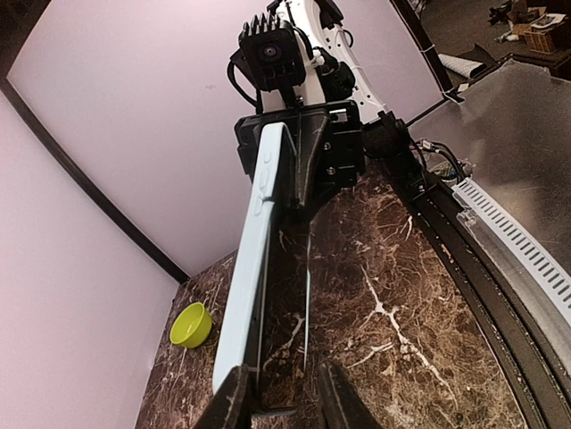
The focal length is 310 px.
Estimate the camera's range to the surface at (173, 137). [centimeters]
~79.4 cm.
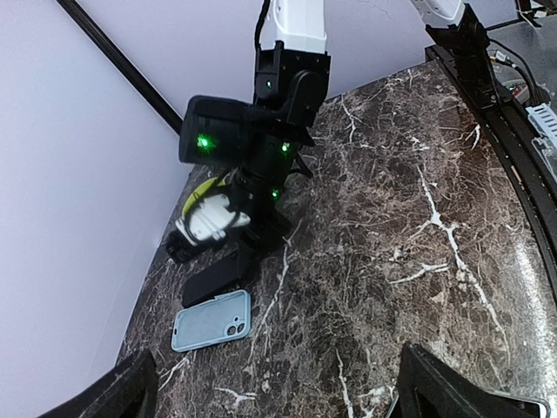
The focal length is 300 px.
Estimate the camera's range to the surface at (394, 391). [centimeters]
~23.7 cm.
